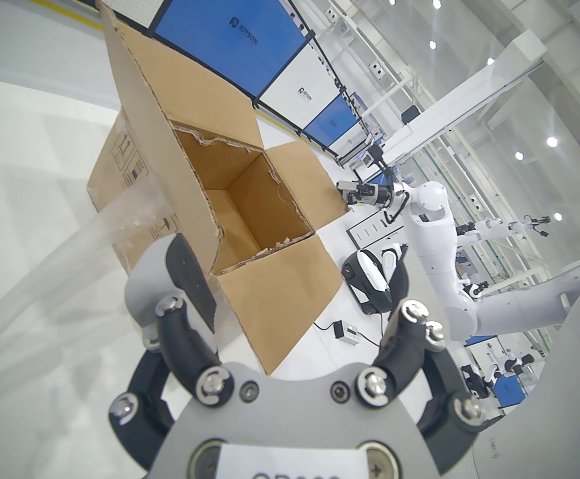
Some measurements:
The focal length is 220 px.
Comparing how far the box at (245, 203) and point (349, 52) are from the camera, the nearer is the box at (245, 203).
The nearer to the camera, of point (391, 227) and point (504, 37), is point (391, 227).
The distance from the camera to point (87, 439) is 0.2 m.
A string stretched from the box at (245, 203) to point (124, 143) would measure 0.3 m.
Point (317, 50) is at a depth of 2.6 m.
